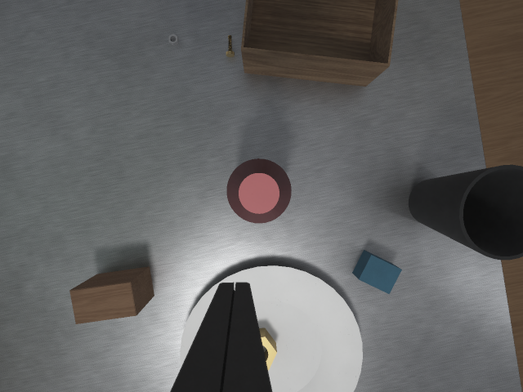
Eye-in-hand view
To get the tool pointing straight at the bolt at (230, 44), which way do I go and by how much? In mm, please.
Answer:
22 mm left and 108 mm up
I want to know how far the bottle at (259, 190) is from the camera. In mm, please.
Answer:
219 mm
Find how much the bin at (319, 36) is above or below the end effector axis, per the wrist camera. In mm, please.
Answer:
117 mm up
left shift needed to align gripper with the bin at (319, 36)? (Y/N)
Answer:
N
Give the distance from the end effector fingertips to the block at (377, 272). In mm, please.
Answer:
253 mm
